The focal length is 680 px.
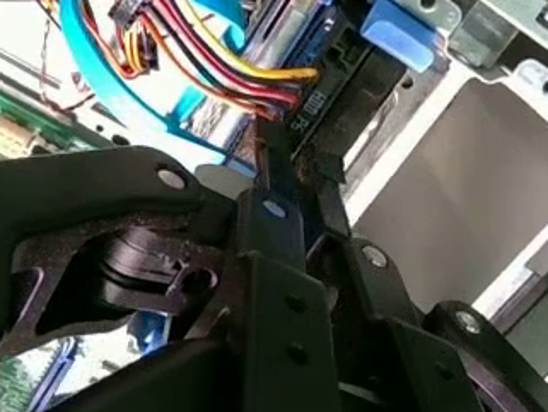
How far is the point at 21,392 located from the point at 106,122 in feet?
0.575

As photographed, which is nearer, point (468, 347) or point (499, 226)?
point (468, 347)

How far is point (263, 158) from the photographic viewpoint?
0.143 m

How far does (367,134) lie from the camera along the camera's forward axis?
0.568 ft

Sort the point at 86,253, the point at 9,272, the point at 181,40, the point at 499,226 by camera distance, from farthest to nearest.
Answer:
1. the point at 499,226
2. the point at 181,40
3. the point at 86,253
4. the point at 9,272

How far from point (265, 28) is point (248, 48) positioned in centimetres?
1.4

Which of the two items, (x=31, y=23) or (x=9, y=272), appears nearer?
(x=9, y=272)

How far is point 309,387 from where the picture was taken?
78 mm

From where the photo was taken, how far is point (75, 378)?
0.379 metres

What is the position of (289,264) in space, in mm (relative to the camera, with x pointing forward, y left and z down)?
(107, -2, 9)

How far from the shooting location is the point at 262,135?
0.154 m

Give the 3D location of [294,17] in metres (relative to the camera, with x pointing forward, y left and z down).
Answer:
(0.163, -0.005, -0.045)

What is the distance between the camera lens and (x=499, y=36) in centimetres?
16.1

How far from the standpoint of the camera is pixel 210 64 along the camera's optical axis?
158 millimetres

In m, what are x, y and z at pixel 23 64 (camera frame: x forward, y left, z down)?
(0.306, 0.115, -0.065)

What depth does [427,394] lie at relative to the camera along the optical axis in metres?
0.088

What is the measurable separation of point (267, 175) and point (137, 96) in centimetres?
4.3

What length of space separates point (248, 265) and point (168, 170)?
0.026m

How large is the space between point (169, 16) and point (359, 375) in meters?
0.090

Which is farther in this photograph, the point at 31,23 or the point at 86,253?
the point at 31,23

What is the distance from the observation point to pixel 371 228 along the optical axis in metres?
0.322

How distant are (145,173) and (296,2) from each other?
0.291 ft

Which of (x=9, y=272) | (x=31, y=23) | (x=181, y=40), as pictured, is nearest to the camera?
(x=9, y=272)
